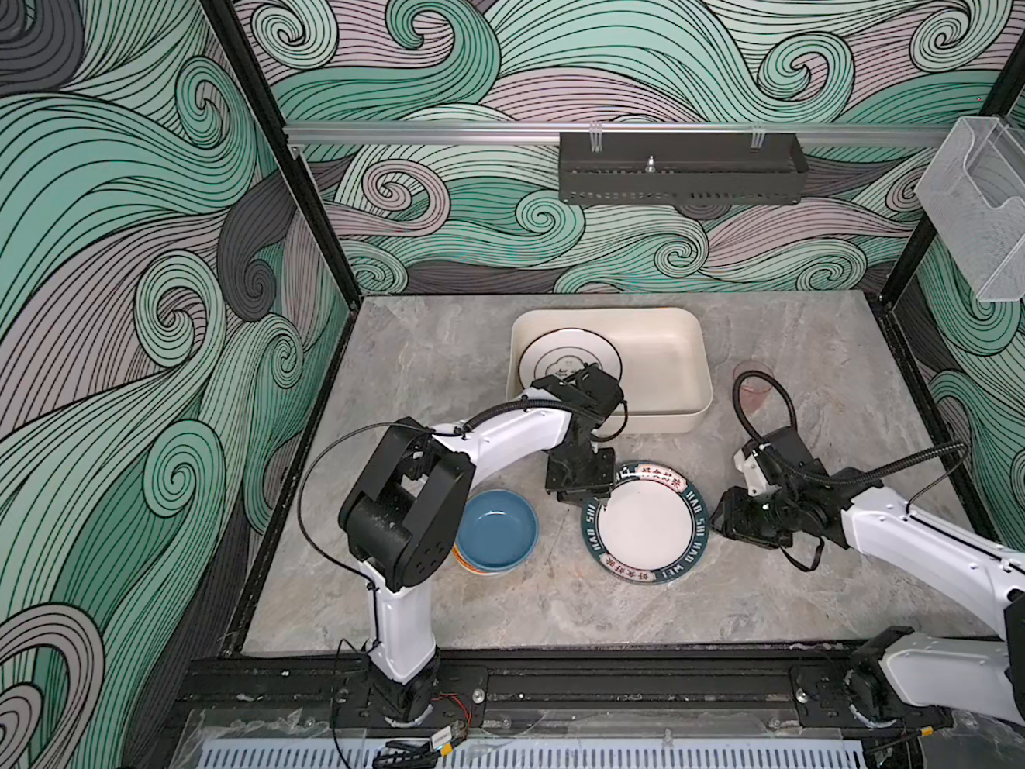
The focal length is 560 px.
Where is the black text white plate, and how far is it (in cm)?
(557, 352), 112.2 cm
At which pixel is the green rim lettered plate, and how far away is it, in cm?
(657, 526), 89.3 cm
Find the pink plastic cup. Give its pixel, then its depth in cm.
(754, 395), 99.9 cm
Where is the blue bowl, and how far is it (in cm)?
(499, 532), 80.2 cm
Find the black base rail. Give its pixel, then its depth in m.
(229, 687), 0.757 m
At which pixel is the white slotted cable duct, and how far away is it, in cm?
(526, 756), 71.1 cm
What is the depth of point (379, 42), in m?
0.882
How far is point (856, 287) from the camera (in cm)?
128.0
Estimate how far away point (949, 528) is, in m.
0.529
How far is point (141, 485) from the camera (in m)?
0.705
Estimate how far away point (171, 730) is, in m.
0.722
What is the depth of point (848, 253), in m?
1.222
